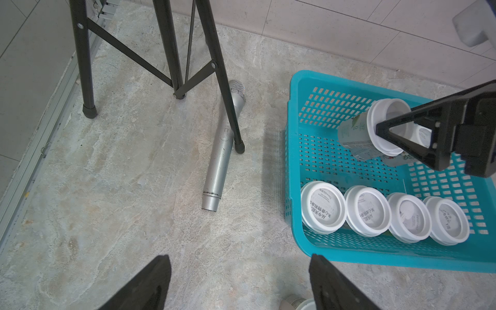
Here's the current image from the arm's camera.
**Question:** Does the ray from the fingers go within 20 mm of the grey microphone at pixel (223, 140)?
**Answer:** No

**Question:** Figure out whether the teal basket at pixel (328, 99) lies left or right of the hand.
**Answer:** Right for the teal basket at pixel (328, 99).

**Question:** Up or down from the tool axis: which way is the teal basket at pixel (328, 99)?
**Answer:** In the tool frame, pointing straight at the teal basket at pixel (328, 99) requires the gripper to move up.

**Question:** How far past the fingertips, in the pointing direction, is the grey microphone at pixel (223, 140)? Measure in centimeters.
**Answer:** Approx. 21.8 cm.

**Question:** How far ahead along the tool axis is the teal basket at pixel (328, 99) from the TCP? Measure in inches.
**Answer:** The teal basket at pixel (328, 99) is 10.2 in ahead.

